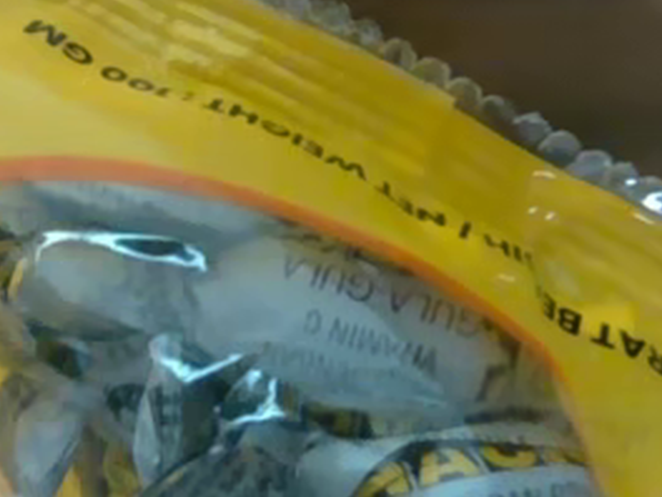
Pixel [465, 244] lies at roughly 87 mm from the camera.
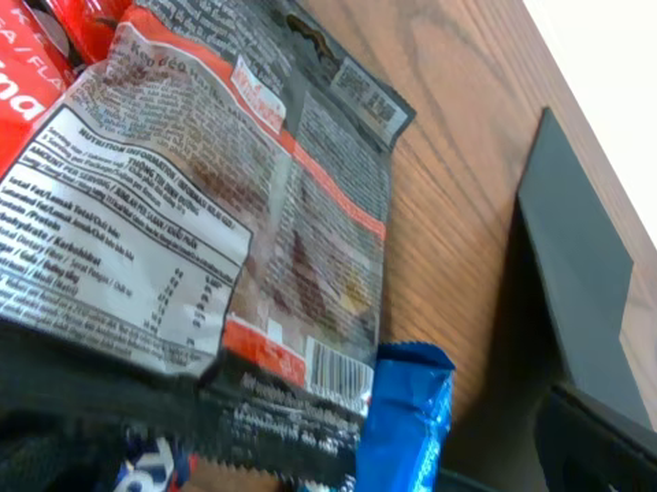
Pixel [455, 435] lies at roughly 231 mm from the camera.
